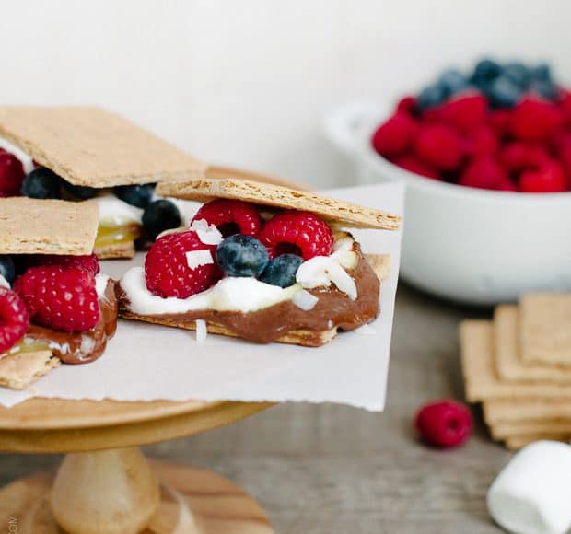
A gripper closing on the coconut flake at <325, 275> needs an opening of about 0.008 m.
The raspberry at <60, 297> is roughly 0.016 m across.
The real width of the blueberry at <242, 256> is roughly 0.014 m.
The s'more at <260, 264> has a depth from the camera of 0.344 m.
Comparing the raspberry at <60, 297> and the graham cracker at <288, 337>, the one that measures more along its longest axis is the graham cracker.
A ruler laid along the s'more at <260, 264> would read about 0.074 m.
